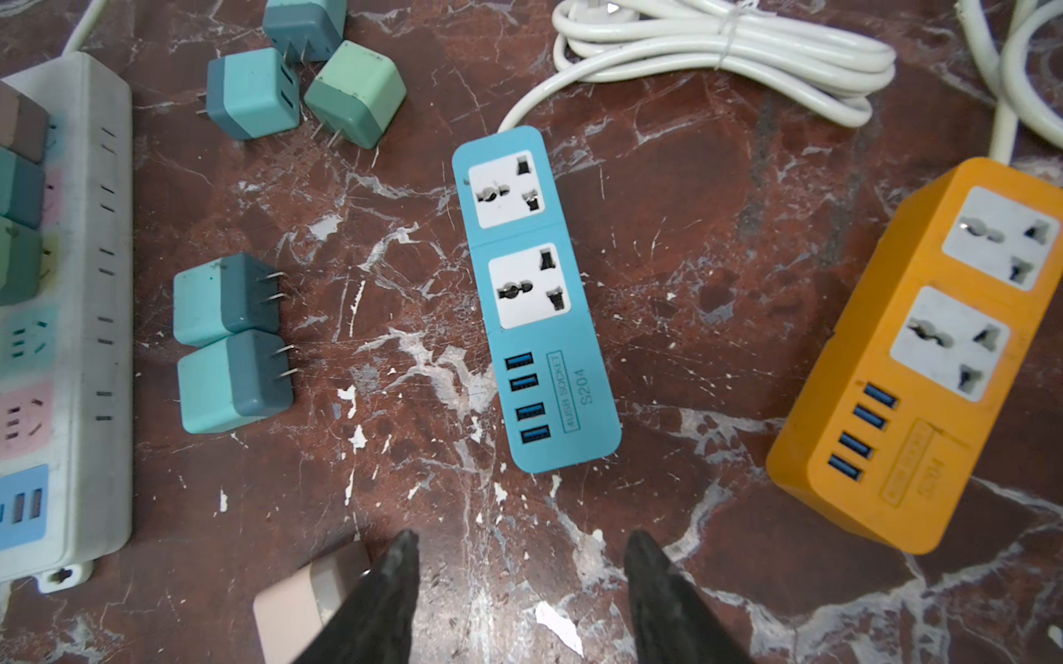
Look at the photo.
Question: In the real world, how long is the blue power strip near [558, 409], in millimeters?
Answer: 158 millimeters

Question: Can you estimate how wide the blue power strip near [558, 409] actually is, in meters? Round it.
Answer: 0.05 meters

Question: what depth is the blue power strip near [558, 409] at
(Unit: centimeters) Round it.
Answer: 17 centimeters

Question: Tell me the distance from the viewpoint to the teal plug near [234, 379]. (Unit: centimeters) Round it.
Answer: 19 centimeters

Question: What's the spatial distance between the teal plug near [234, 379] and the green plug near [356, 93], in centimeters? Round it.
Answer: 16 centimeters

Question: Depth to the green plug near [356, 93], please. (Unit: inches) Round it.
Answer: 9 inches

